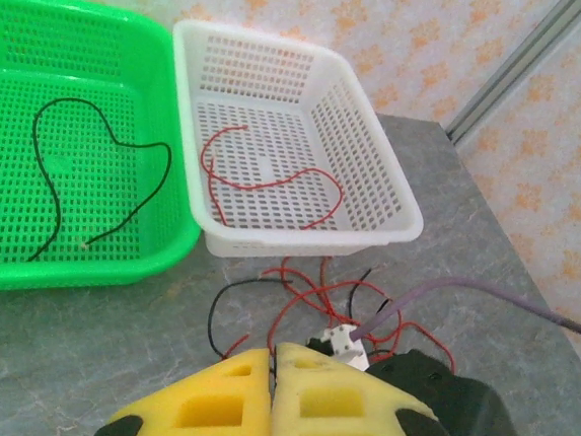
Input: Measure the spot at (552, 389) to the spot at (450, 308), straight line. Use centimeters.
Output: A string stretched from the spot at (552, 389) to the spot at (450, 308) would measure 16.1 cm.
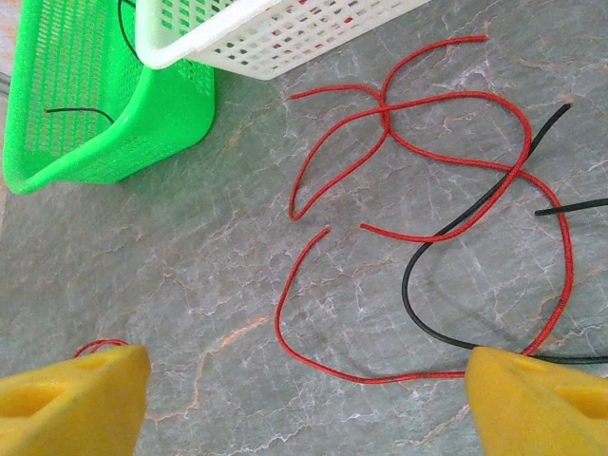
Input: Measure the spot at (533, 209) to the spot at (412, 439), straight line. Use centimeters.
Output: A string stretched from the spot at (533, 209) to the spot at (412, 439) would measure 15.0 cm.
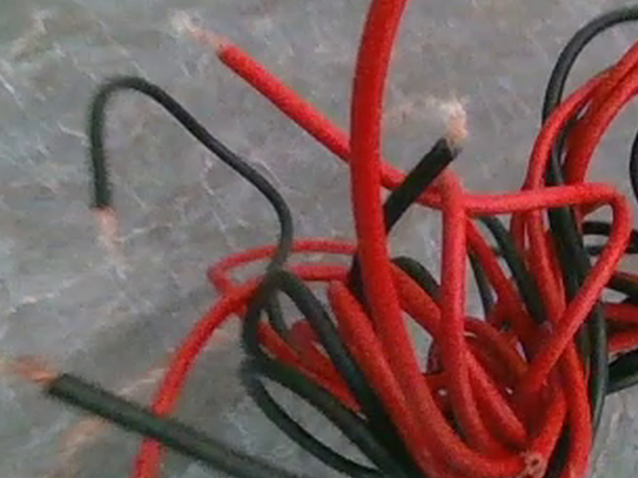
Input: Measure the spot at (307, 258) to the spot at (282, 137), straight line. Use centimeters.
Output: A string stretched from the spot at (307, 258) to the spot at (282, 137) would measure 4.0 cm.
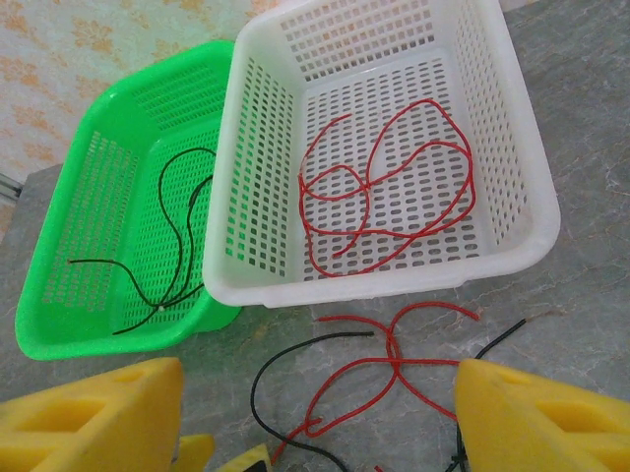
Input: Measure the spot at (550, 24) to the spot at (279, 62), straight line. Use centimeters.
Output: A string stretched from the spot at (550, 24) to the spot at (279, 62) would measure 30.5 cm.
